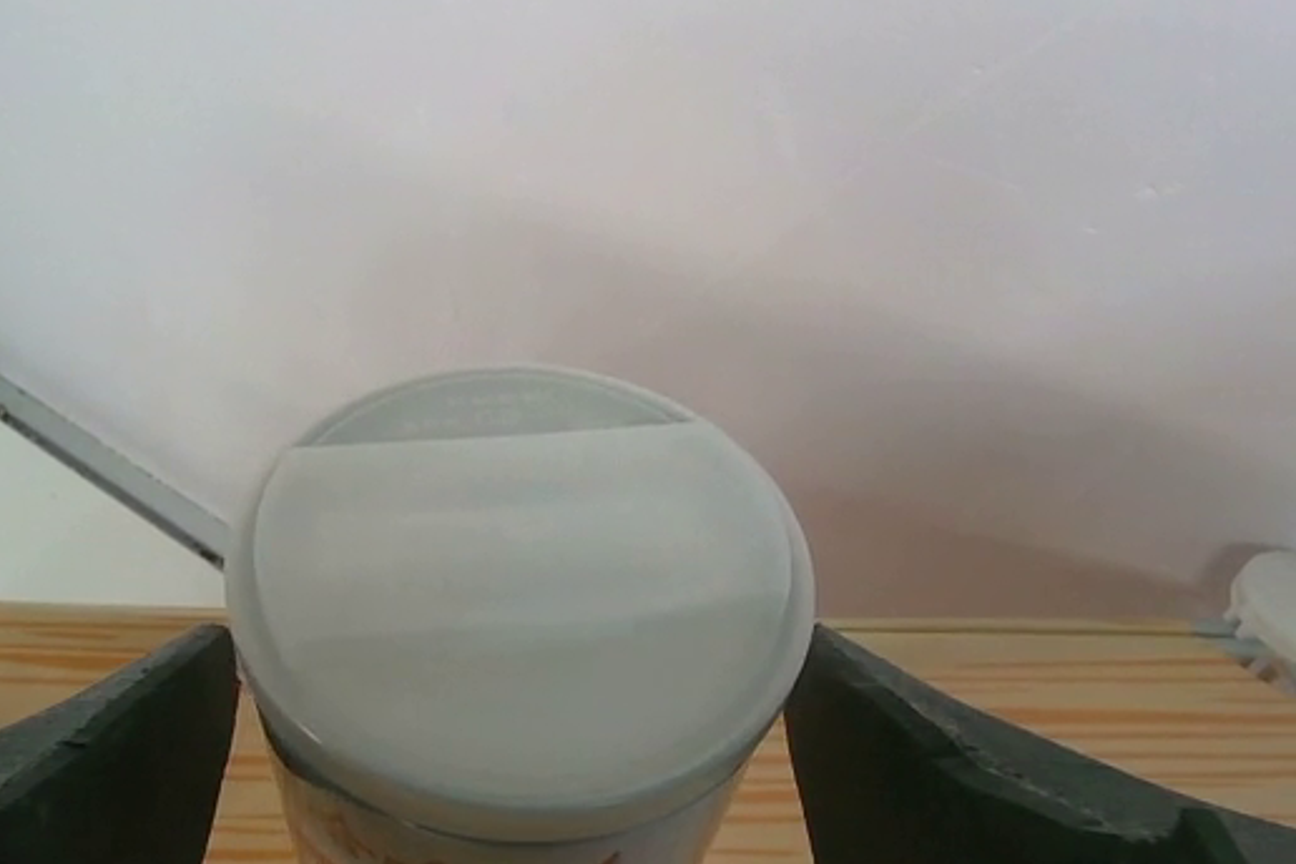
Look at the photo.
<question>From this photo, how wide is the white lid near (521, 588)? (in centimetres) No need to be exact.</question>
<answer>6cm wide.</answer>
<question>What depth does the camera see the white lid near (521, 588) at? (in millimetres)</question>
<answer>Around 104mm.</answer>
